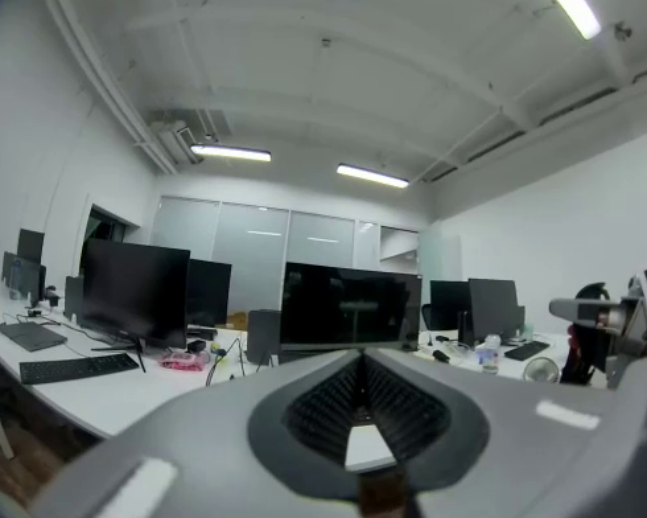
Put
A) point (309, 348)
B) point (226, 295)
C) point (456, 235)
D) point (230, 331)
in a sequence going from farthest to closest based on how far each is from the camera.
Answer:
point (456, 235) > point (230, 331) > point (226, 295) > point (309, 348)

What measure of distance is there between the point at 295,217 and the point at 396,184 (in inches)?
69.17

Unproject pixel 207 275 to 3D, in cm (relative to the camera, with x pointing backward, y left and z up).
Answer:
(-112.0, 68.3, -9.8)

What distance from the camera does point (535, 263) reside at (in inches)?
63.18

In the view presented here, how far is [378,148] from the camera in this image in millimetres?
3223

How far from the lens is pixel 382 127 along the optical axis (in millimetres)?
2579

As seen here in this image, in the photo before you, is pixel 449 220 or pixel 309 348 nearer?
pixel 309 348

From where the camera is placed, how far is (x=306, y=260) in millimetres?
3282

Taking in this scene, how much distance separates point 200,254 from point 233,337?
234.5cm

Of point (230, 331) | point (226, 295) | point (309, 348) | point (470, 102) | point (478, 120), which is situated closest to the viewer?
point (309, 348)

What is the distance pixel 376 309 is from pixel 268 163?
3.428 metres

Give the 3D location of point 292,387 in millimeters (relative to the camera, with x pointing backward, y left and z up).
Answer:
(-83, 16, -59)

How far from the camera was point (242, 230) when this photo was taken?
316.8 cm

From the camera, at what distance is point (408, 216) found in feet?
12.192

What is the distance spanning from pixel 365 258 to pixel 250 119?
3.075 m

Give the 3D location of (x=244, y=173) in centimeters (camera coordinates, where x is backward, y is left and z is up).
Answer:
(-327.7, 140.2, 147.1)

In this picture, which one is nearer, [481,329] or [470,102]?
[481,329]

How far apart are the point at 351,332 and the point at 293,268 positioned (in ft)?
1.132

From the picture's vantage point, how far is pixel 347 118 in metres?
2.499

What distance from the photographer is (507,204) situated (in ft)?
6.648

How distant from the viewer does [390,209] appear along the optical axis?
3657 millimetres

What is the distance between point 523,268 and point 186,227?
4.969m
